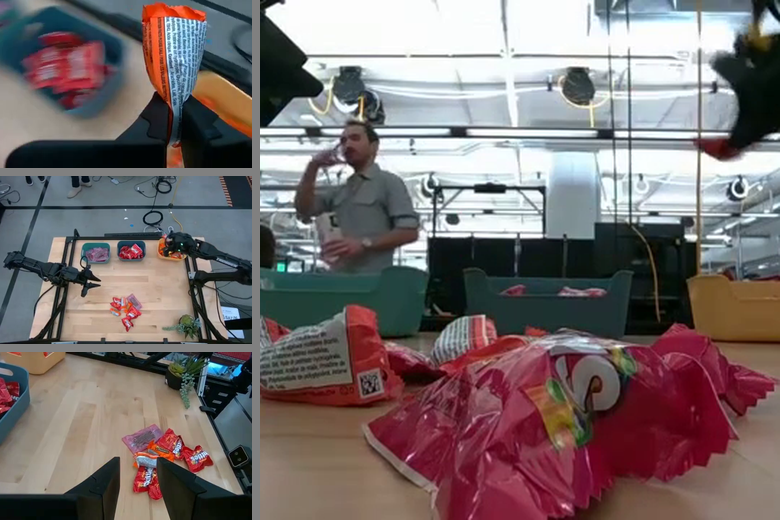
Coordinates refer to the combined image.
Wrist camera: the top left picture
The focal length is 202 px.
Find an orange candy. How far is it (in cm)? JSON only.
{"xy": [173, 52], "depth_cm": 9.0}
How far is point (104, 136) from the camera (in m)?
0.322
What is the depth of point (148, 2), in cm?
176.2
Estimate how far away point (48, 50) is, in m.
0.386
